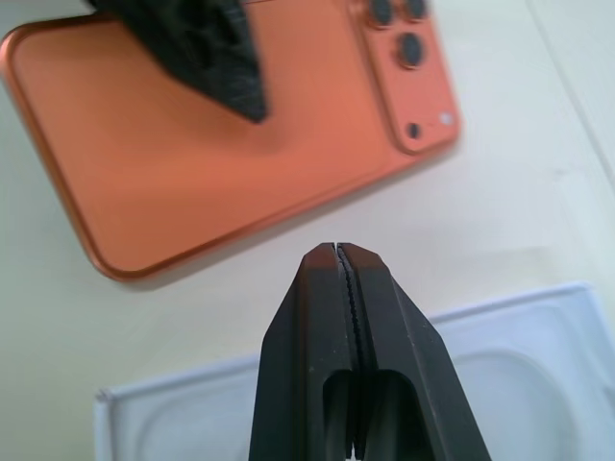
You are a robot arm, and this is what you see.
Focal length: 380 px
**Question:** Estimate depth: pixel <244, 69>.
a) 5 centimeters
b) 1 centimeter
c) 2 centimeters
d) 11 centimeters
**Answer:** d) 11 centimeters

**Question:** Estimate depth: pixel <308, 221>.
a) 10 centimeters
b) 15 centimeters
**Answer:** b) 15 centimeters

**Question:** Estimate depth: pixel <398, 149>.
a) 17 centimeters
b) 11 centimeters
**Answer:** a) 17 centimeters

